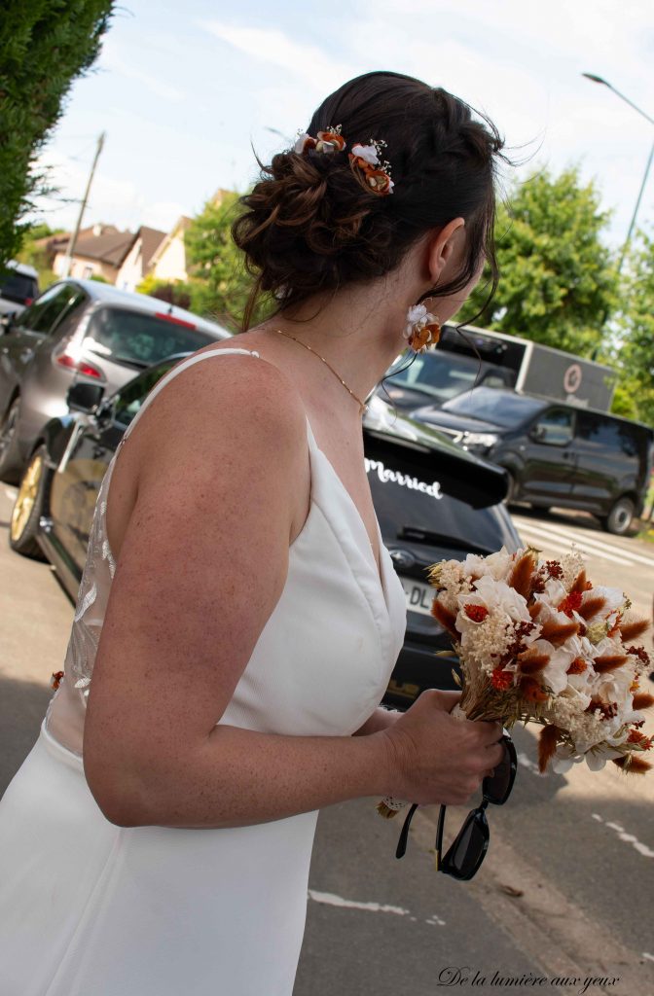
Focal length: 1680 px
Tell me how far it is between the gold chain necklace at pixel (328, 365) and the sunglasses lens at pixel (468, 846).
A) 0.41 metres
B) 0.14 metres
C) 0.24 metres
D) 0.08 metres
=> A
